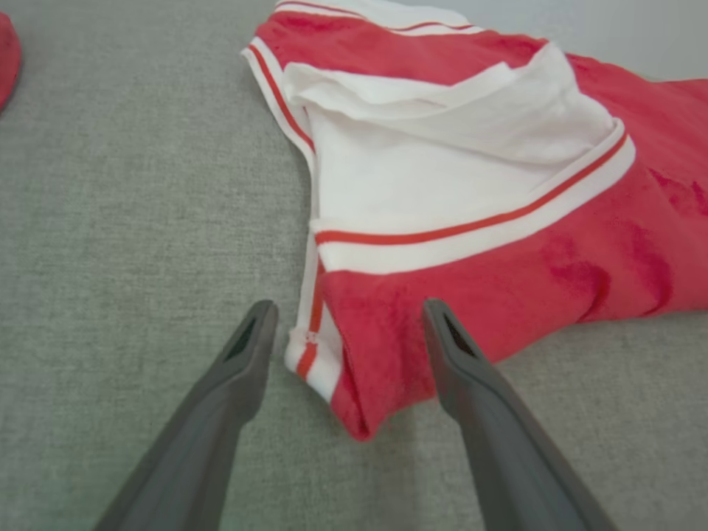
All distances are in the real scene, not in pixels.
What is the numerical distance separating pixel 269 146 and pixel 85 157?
67 millimetres

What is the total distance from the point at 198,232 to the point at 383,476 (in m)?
0.091

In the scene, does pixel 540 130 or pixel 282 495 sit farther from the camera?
pixel 540 130

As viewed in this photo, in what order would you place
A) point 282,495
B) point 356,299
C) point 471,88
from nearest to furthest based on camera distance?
1. point 282,495
2. point 356,299
3. point 471,88

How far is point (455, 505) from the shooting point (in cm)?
9.6

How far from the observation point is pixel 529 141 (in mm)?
146

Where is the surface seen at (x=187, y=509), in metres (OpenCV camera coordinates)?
(-0.025, 0.037, 0.055)

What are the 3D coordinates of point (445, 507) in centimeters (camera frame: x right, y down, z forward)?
(2.3, 6.2, 9.6)

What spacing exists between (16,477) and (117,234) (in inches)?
2.66

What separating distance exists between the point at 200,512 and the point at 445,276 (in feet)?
0.298

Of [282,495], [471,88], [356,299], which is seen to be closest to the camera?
[282,495]

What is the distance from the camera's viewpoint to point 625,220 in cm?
14.4

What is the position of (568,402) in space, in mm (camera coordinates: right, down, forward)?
(68, 43, 119)

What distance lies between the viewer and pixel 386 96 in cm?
14.0

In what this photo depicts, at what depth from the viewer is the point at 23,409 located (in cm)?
8.4

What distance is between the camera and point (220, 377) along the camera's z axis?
0.244 ft

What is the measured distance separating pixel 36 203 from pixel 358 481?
13.0 cm

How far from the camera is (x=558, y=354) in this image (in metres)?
0.127

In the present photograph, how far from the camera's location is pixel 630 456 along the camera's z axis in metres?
0.115

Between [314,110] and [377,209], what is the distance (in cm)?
5.0

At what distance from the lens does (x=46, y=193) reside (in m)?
0.116

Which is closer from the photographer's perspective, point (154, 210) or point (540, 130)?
point (154, 210)

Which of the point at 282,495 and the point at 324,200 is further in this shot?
the point at 324,200
